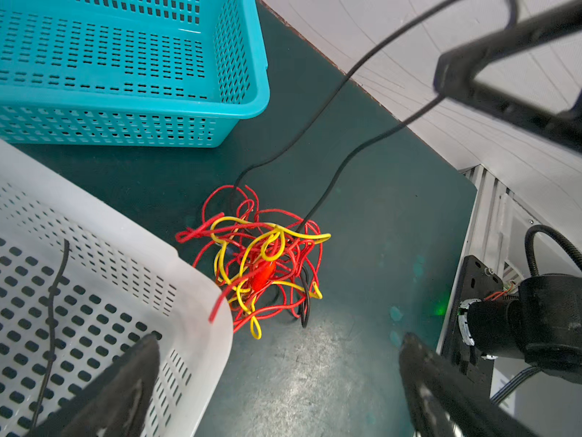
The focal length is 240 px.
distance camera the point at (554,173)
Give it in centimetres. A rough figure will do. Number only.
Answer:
46
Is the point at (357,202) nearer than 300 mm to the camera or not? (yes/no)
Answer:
No.
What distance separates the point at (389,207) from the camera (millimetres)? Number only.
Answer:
388
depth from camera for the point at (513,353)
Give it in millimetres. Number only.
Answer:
301
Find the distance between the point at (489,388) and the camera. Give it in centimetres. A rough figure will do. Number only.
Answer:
33
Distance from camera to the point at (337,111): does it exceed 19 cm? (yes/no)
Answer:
Yes.
